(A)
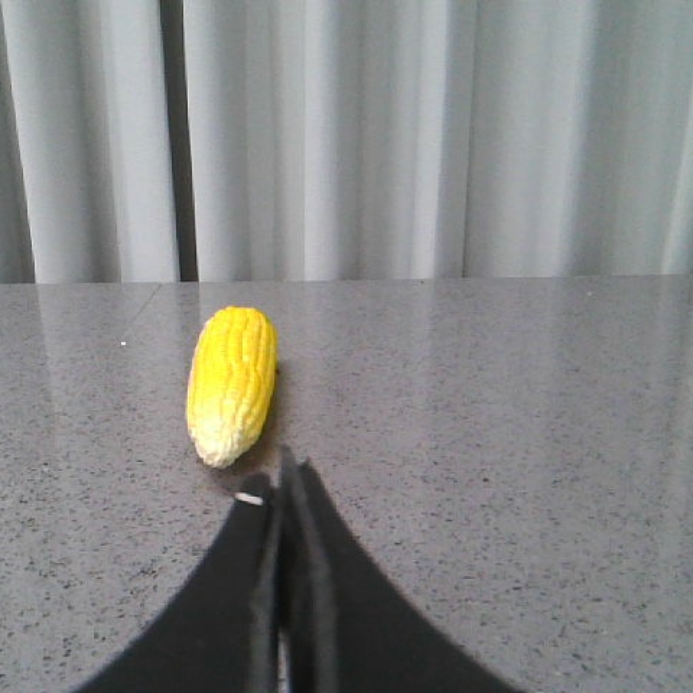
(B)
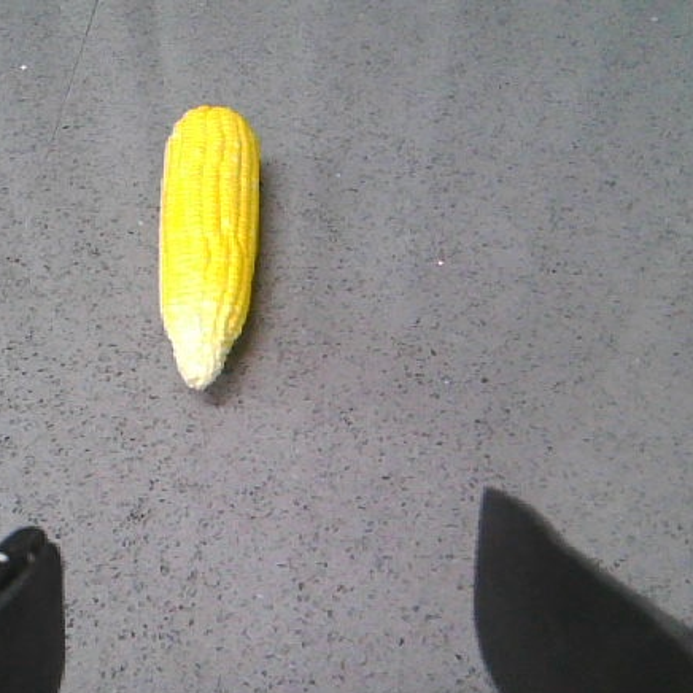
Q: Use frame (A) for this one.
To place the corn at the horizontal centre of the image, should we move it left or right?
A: Right
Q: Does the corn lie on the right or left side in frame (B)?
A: Left
